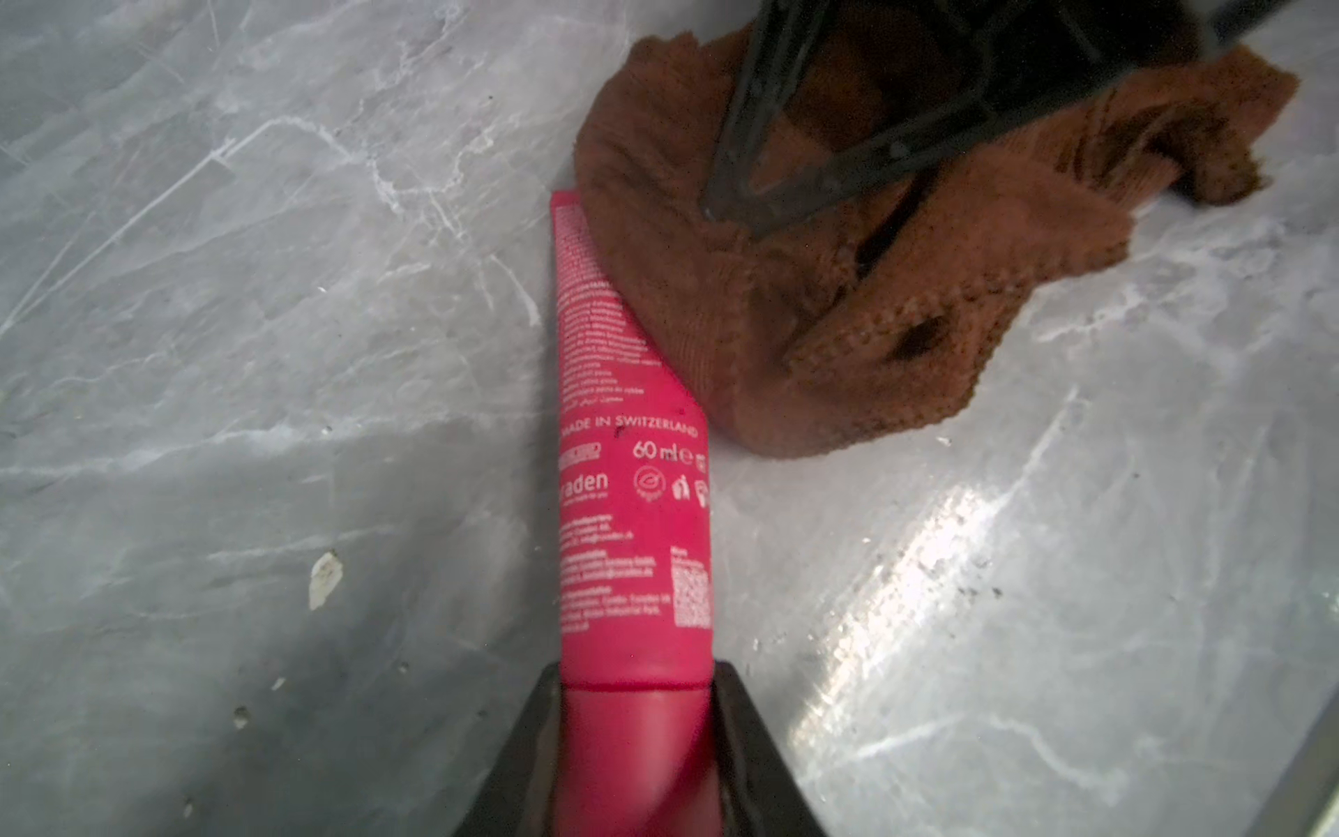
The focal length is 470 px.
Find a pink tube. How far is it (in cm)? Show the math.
Pixel: (634, 515)
Edge pixels: (559, 514), (709, 513)
Span in pixels = √((709 - 559)² + (514 - 513)²) = 150 px
Real span ≈ 3.2 cm
Depth = focal length · real span / span in pixels = 470 · 3.2 / 150 = 10.0 cm
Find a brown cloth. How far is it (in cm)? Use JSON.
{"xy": [820, 358], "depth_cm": 10.7}
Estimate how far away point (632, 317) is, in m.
0.111
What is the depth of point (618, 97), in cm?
12.4
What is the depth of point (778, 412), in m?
0.109
